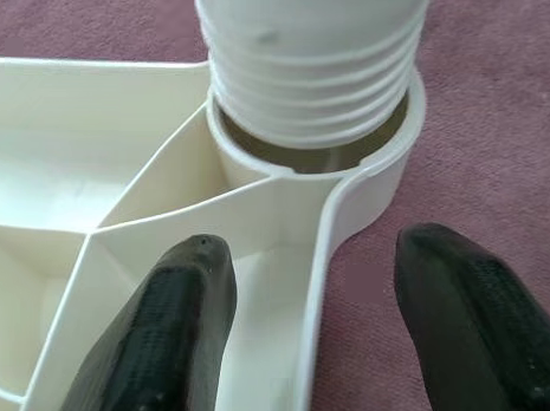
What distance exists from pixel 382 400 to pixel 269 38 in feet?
0.29

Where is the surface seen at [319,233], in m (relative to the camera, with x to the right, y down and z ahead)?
(0.009, 0.006, 0.101)

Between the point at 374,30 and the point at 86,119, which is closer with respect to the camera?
the point at 374,30

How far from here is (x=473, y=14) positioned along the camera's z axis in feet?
0.61

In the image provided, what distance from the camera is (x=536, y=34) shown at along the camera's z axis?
176mm

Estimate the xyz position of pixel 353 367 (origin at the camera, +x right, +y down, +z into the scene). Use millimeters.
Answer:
(20, 42, 125)

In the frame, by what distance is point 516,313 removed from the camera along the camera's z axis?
6.4 cm

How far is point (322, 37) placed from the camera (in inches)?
3.56

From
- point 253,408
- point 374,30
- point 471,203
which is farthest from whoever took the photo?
point 471,203

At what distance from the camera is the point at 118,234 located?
0.475ft

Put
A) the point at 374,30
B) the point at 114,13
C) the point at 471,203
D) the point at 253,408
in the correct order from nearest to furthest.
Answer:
the point at 374,30, the point at 253,408, the point at 471,203, the point at 114,13

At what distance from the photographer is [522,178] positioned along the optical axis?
14.8cm

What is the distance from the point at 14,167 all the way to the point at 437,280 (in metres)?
0.16

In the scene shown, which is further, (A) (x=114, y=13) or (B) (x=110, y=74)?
(A) (x=114, y=13)

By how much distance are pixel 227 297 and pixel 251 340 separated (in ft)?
0.07

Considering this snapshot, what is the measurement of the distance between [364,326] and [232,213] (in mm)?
48

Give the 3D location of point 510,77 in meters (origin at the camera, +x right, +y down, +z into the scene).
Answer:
(0.083, -0.045, 0.169)

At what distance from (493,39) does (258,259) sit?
122 millimetres

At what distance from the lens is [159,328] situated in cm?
6.3

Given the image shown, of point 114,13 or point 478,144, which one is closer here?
point 478,144

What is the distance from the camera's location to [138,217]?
6.10 inches

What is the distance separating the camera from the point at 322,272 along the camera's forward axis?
103mm

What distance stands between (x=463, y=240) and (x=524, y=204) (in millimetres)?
69
